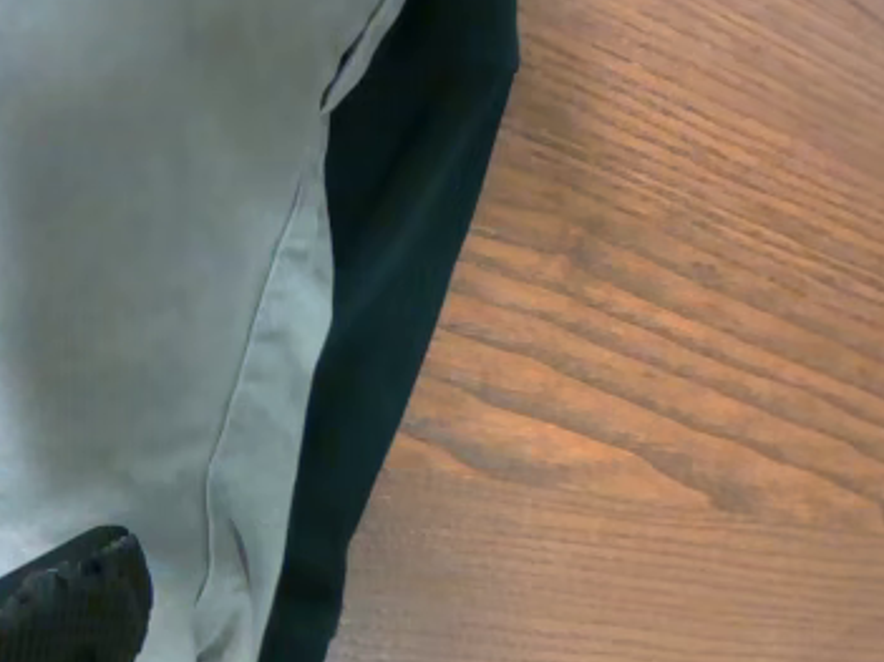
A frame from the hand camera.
In gripper terms, how much left/right and up/down until the tool tip points at the grey cloth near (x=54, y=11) in centimeters? Digits only. Positive means right and up.
(-10.6, 4.7)
How far away along the pointing direction is the grey cloth from the gripper fingertips in centimeters? Digits only.
11.4
